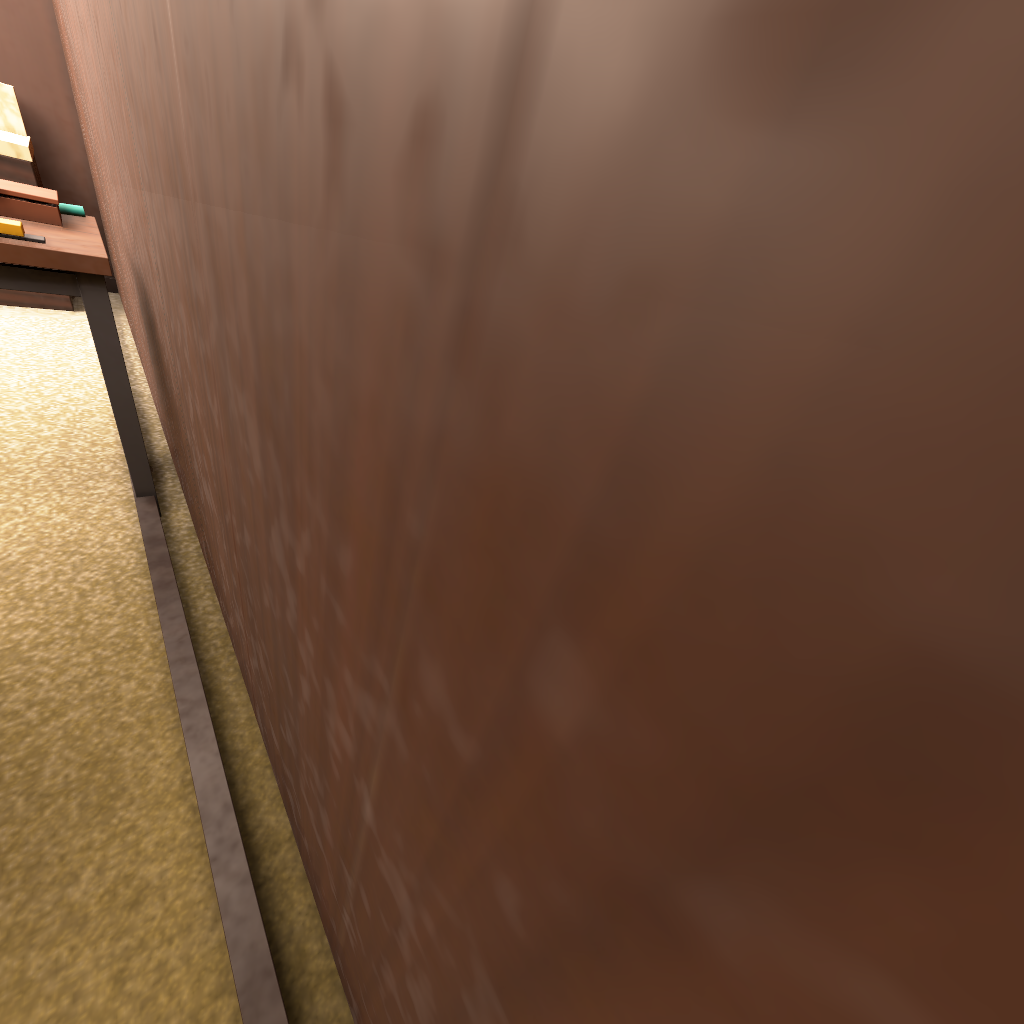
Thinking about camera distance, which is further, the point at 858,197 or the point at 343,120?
the point at 343,120

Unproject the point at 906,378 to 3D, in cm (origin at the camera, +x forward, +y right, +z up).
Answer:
(6.2, 5.9, 2.0)

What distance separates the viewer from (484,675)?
0.17 m

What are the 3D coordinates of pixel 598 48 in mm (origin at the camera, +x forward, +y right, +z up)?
(88, 18, 97)

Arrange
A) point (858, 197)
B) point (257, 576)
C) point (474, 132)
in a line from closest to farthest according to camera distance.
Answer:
point (858, 197), point (474, 132), point (257, 576)

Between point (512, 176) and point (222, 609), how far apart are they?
1.35m

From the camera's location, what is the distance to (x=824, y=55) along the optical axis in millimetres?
62

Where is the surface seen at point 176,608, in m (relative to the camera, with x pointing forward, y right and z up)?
(1.066, -0.857, -0.246)

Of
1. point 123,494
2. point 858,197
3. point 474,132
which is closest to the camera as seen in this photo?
point 858,197

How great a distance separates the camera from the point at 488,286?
0.13 m

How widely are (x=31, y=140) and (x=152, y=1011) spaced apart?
3.92 meters

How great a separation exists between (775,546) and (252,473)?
50.9cm

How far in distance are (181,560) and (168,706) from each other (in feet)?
1.62

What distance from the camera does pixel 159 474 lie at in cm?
156.1

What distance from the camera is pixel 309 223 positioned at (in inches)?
8.53

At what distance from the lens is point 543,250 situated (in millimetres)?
108

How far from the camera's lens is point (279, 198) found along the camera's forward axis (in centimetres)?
24.2

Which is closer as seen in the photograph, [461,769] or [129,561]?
[461,769]

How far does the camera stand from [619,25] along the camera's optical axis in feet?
0.27

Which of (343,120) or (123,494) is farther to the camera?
(123,494)

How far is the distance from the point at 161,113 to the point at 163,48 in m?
0.09

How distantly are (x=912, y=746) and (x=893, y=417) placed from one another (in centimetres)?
5.5

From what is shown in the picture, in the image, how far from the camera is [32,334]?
210.7 centimetres
